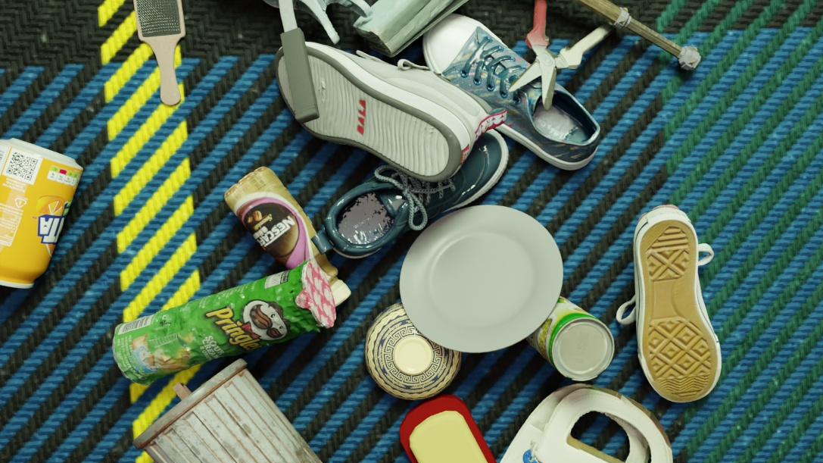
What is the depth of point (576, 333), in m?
0.711
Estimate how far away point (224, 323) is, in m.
0.685
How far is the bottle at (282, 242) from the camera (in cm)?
75.5
